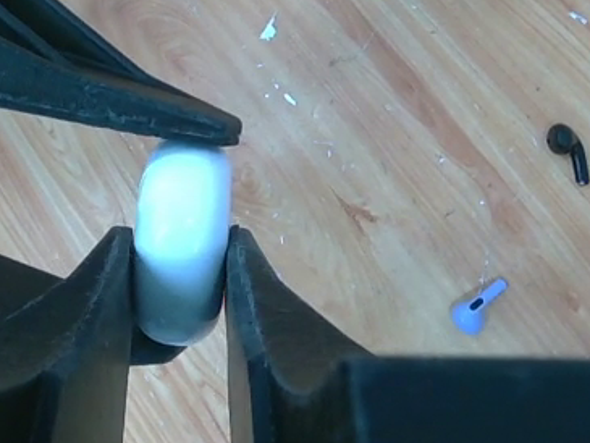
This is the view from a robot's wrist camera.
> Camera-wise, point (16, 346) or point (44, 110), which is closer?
point (16, 346)
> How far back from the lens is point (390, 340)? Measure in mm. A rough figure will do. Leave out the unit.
350
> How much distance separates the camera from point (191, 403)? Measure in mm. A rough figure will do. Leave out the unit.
367
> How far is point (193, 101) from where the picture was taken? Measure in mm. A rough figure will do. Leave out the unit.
136
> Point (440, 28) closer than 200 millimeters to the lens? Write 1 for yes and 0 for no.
0
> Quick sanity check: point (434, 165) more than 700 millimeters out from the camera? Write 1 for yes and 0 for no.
0
